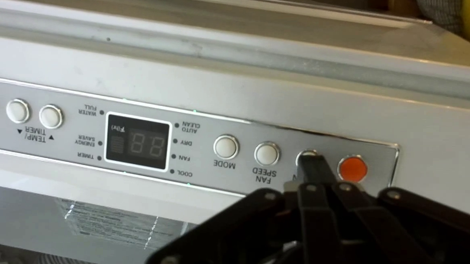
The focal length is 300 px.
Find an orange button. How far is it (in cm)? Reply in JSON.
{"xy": [353, 169], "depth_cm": 17.9}
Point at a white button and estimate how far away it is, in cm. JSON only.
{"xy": [308, 152], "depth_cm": 18.0}
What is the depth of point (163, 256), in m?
0.088
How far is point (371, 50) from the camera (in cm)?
17.9
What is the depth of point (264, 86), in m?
0.176
